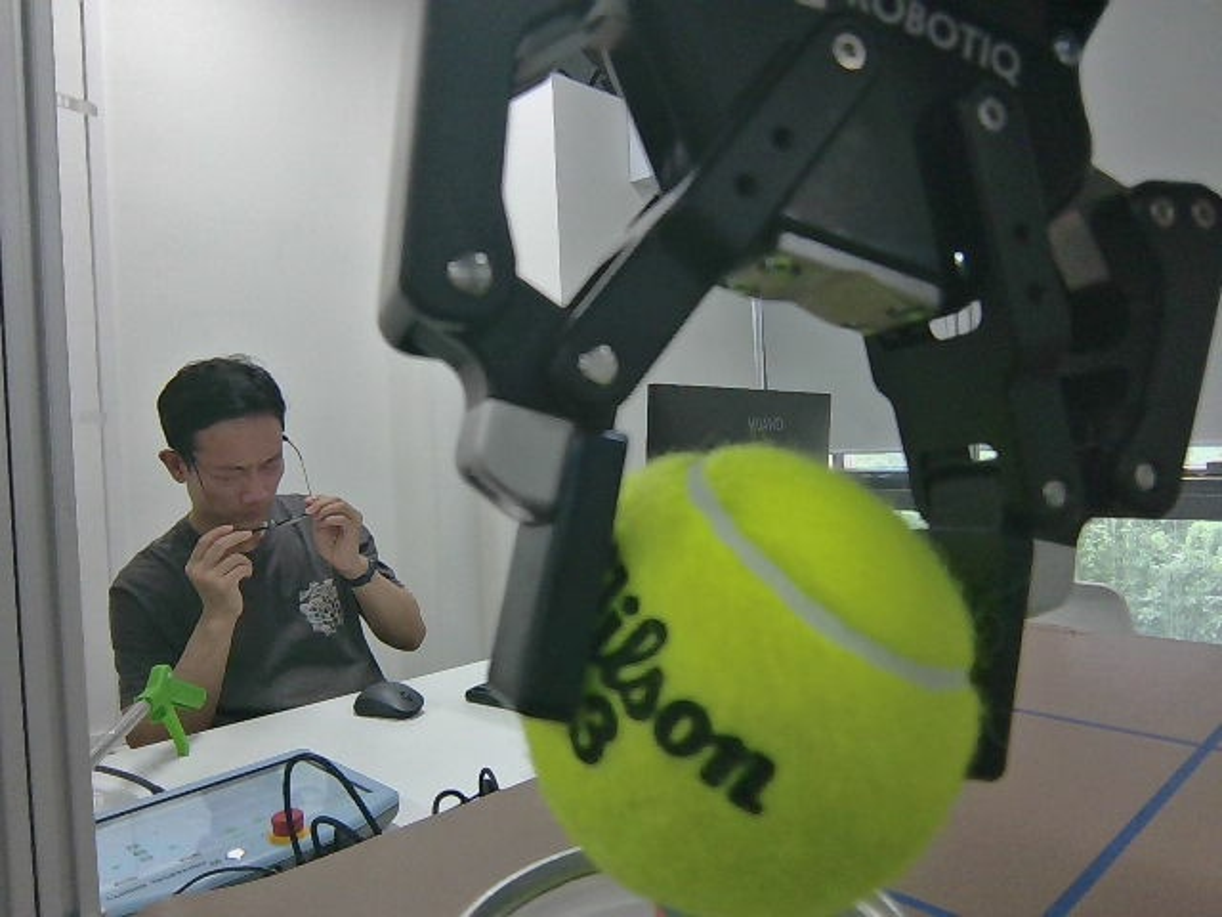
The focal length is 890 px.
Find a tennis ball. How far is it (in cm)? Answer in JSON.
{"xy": [760, 755], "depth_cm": 10.5}
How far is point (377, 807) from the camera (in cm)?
88.5
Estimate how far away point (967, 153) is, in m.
0.130
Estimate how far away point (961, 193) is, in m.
0.133
